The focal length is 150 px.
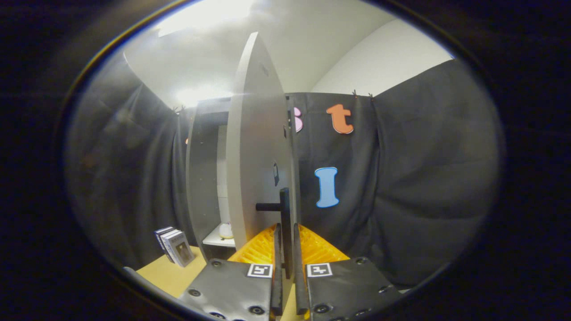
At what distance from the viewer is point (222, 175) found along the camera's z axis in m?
0.706

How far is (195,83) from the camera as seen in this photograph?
149.1 cm

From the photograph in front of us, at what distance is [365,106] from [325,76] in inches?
53.80

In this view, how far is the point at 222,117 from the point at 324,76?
2.137 metres

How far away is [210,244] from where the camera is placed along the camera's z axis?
0.454m

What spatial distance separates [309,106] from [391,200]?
97.8cm

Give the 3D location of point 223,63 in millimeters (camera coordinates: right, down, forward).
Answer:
(-859, -1538, 1301)

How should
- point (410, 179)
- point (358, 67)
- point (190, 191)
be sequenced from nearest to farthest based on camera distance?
point (190, 191), point (410, 179), point (358, 67)

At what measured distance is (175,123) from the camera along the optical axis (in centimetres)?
92.7

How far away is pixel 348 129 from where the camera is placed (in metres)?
0.972

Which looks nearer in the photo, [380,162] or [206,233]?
[206,233]

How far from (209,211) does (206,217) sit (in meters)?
0.048

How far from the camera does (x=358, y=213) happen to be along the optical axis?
93.3 cm

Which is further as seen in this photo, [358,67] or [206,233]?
[358,67]

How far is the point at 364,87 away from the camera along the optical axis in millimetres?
1103

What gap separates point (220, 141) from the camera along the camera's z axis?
2.381ft

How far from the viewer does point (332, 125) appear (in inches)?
38.63

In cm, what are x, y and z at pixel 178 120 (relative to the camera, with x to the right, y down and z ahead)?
(-97.1, -46.4, 95.0)

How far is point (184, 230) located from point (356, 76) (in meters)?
2.349

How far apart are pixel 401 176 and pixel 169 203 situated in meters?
1.663

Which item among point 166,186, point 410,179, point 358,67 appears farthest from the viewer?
point 358,67

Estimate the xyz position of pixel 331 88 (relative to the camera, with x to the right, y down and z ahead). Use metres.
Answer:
(0.589, -1.245, 1.726)
